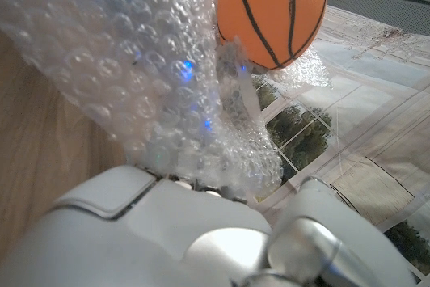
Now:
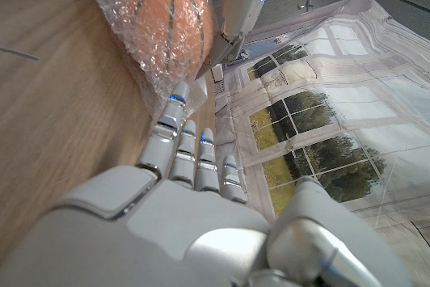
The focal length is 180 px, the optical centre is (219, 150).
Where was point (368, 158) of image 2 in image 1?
[316, 116]
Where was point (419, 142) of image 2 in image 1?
[348, 88]
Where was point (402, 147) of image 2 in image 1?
[337, 97]
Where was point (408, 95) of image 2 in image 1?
[327, 53]
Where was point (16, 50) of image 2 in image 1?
out of view
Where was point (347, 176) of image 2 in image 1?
[305, 139]
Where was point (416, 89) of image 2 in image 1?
[331, 46]
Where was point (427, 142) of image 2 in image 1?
[354, 86]
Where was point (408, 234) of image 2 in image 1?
[366, 167]
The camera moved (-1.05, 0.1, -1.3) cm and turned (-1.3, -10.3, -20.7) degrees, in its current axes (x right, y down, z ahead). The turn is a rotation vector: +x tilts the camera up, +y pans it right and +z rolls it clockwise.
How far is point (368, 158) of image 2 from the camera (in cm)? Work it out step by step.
Match in image 1: (316, 116)
Lens distortion: small
With the camera's turn undone = (316, 116) rotated by (1.3, 10.3, 20.7) degrees = (370, 155)
Disparity in y = 155 − 158 = -3 px, too small to triangulate
Depth ≈ 43.6 cm
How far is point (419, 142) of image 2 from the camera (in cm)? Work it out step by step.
Match in image 1: (348, 88)
Lens distortion: small, but non-square pixels can throw off triangulation
Depth ≈ 43.0 cm
